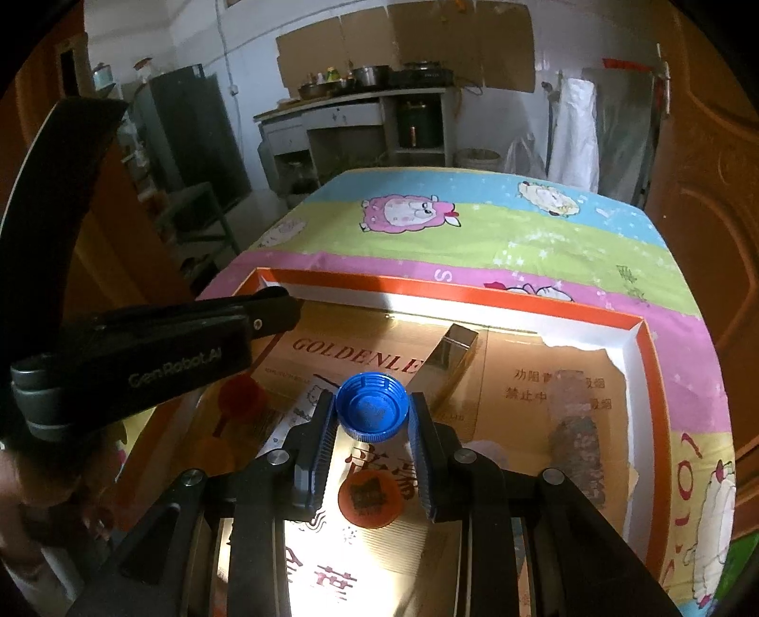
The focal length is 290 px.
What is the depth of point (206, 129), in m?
1.84
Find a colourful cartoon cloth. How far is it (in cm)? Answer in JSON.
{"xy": [515, 234], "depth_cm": 26.4}
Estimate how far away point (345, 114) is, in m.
1.29
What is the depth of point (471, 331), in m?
0.17
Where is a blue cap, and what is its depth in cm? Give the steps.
Location: (373, 401)
Endpoints: (365, 372), (380, 441)
Span in pixels = sqrt((380 - 365)**2 + (441 - 372)**2) = 71 px
Actual span ~ 3.1 cm
Distance from the camera = focal length * actual span / span in pixels = 290 * 3.1 / 71 = 12.7 cm
